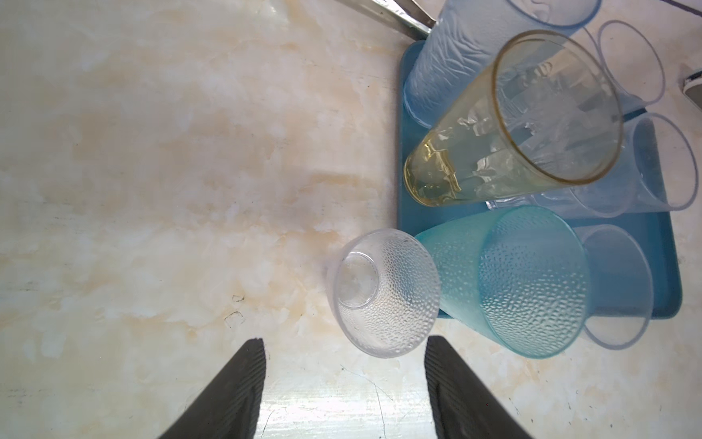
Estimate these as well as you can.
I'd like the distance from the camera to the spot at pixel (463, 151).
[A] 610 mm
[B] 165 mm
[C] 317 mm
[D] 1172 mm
B
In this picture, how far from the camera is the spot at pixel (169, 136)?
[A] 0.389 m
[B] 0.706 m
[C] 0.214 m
C
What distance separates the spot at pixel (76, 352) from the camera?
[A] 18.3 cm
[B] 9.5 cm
A
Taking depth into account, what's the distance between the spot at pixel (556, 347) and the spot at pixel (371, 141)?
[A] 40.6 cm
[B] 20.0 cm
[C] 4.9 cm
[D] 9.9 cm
B
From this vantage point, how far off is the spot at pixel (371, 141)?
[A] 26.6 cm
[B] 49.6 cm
A
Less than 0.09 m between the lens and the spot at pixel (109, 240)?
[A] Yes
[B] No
B
